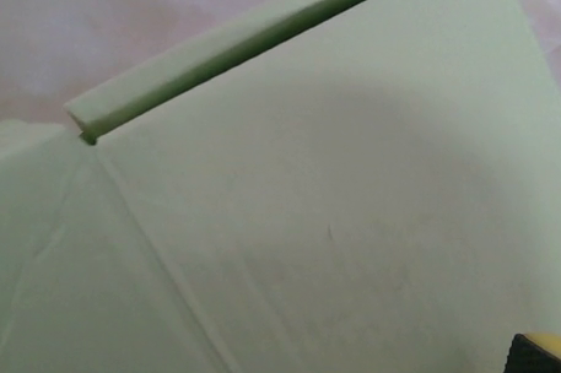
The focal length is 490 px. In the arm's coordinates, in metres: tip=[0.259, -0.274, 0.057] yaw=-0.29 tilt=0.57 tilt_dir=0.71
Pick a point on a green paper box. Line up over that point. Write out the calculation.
Green paper box: at (297, 236)
Spot straight below the gripper: (280, 354)
Error right in the image ≈ 0.001 m
Error up in the image ≈ 0.023 m
Image right, in the arm's axes = (cos(yaw), sin(yaw)) = (cos(-0.29), sin(-0.29)) = (0.958, -0.286)
Image up, in the arm's axes = (-sin(yaw), cos(yaw)) = (0.286, 0.958)
Move = error right · image right + error up · image up = 0.001 · (0.958, -0.286) + 0.023 · (0.286, 0.958) = (0.008, 0.022) m
New position = tip + move = (0.259, -0.274) + (0.008, 0.022) = (0.267, -0.252) m
Length of the move = √(0.008² + 0.022²) = 0.023 m
Lined up already (within 0.02 m)? 0.023 ≥ 0.02, so no
